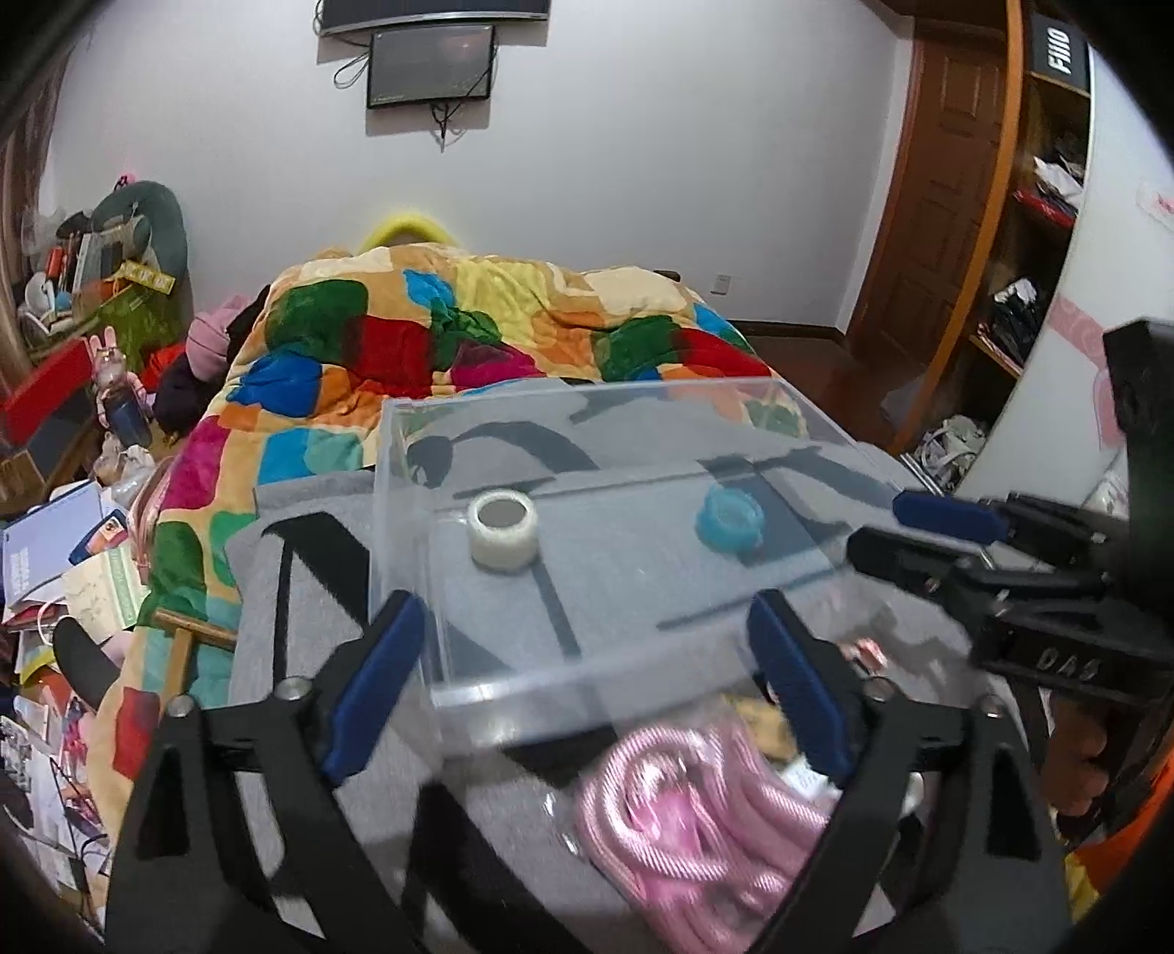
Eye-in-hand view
[request] If the picture were rotated 90 degrees to the left, would the white tape roll @ (503, 529) sit below or above the blue tape roll @ (731, 519)? Format: JSON
[reply] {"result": "below"}
[request] Would a robot that believes the blue tape roll @ (731, 519) is further right than the white tape roll @ (503, 529) in this view be mistaken? Format: JSON
[reply] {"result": "no"}
